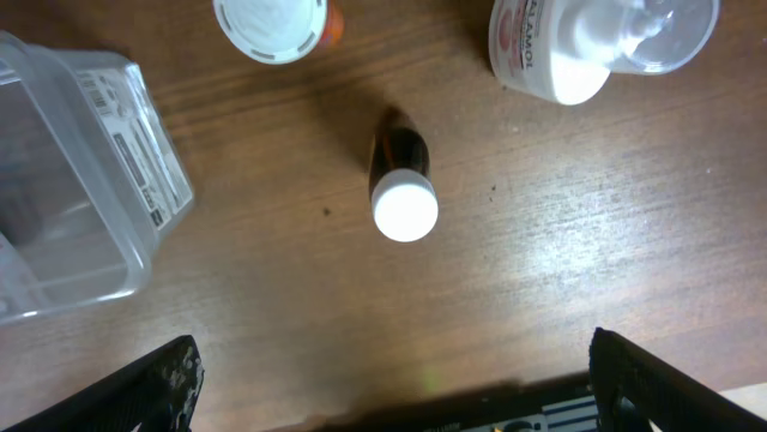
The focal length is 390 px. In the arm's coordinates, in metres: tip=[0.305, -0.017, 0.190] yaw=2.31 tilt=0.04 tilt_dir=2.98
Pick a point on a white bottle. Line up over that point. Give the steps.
White bottle: pixel (563, 41)
Spot straight below the gripper: (374, 218)
Gap right in the picture: about 0.075 m
Gap up in the picture: about 0.074 m
Picture right, in the arm's axes = (cos(yaw), sin(yaw)) = (cos(2.31), sin(2.31)) = (-0.674, 0.739)
Picture up, in the arm's axes = (-sin(yaw), cos(yaw)) = (-0.739, -0.674)
Move = gap right * picture right + gap up * picture up = 0.075 * (-0.674, 0.739) + 0.074 * (-0.739, -0.674) = (-0.105, 0.006) m
Target = tip + move = (0.305, -0.017) + (-0.105, 0.006) = (0.200, -0.011) m
Length of the move = sqrt((-0.105)^2 + 0.006^2) = 0.105 m
Already lined up (within 0.02 m)? 0.105 >= 0.02, so no
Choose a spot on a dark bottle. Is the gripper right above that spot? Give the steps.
Dark bottle: pixel (403, 197)
Spot straight below the gripper: (374, 218)
Gap right in the picture: about 0.012 m
Gap up in the picture: about 0.010 m
Picture right, in the arm's axes = (cos(yaw), sin(yaw)) = (cos(2.31), sin(2.31)) = (-0.674, 0.739)
Picture up, in the arm's axes = (-sin(yaw), cos(yaw)) = (-0.739, -0.674)
Move = gap right * picture right + gap up * picture up = 0.012 * (-0.674, 0.739) + 0.010 * (-0.739, -0.674) = (-0.015, 0.002) m
Target = tip + move = (0.305, -0.017) + (-0.015, 0.002) = (0.290, -0.015) m
Length of the move = sqrt((-0.015)^2 + 0.002^2) = 0.015 m
Lined up (within 0.02 m)? 0.015 < 0.02, so yes
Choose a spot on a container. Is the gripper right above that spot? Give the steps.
Container: pixel (97, 197)
Spot straight below the gripper: (374, 218)
Gap right in the picture: about -0.132 m
Gap up in the picture: about 0.004 m
Picture right, in the arm's axes = (cos(yaw), sin(yaw)) = (cos(2.31), sin(2.31)) = (-0.674, 0.739)
Picture up, in the arm's axes = (-sin(yaw), cos(yaw)) = (-0.739, -0.674)
Move = gap right * picture right + gap up * picture up = -0.132 * (-0.674, 0.739) + 0.004 * (-0.739, -0.674) = (0.086, -0.100) m
Target = tip + move = (0.305, -0.017) + (0.086, -0.100) = (0.391, -0.117) m
Length of the move = sqrt(0.086^2 + (-0.100)^2) = 0.132 m
Lined up (within 0.02 m)? 0.132 >= 0.02, so no
